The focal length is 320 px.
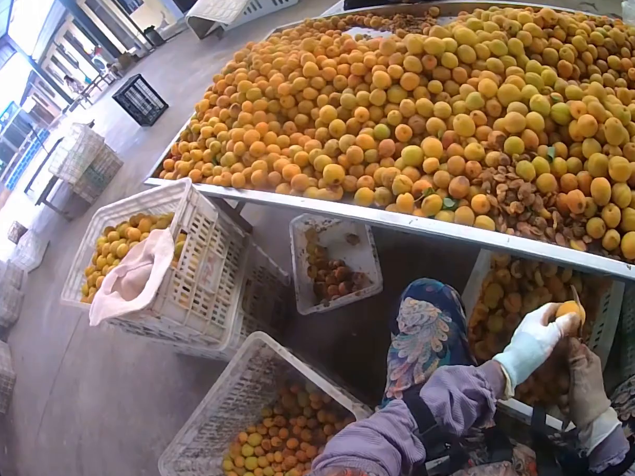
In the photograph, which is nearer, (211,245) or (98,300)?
(98,300)

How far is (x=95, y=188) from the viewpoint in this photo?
2.303 m

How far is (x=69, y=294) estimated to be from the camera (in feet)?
2.547

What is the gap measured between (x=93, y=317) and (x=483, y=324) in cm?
89.9

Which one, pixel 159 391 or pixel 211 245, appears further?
pixel 159 391

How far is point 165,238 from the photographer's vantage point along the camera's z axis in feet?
2.102

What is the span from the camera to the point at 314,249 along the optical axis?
1116 mm

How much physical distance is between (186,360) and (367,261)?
0.777 m

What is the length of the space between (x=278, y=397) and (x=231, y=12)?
3565mm

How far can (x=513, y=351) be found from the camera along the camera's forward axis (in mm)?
325

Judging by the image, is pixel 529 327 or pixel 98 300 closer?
pixel 529 327

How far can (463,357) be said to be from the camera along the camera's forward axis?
420mm

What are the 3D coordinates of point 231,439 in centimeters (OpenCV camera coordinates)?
(-25.6, 62.1, 81.9)

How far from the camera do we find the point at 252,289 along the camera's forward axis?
2.966 ft

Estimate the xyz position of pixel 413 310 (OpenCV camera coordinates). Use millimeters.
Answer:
(140, 105, 443)

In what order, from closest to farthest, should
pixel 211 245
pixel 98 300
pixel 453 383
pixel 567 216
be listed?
pixel 453 383 → pixel 567 216 → pixel 98 300 → pixel 211 245

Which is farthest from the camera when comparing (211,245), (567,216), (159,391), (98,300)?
(159,391)

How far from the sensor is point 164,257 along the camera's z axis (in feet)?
1.987

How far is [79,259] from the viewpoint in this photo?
0.833 m

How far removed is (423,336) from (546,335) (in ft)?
0.588

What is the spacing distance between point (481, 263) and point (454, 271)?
0.213 metres

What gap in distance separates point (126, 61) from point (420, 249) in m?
8.029

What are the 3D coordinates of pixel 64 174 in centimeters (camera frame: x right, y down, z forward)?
(-211.7, -54.2, 204.5)
